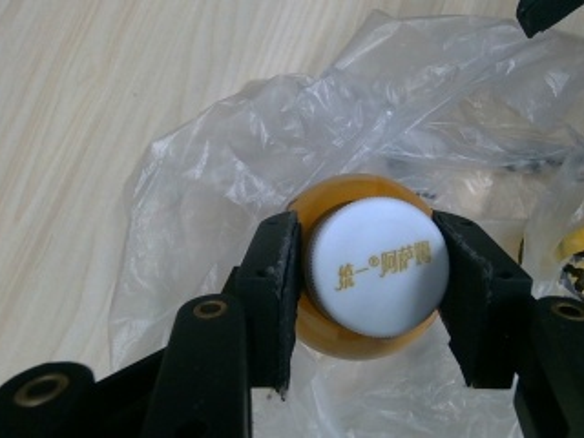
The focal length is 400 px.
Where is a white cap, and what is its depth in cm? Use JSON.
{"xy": [376, 271], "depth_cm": 8.6}
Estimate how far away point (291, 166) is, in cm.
20.8
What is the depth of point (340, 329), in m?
0.098
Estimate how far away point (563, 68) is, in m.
0.208
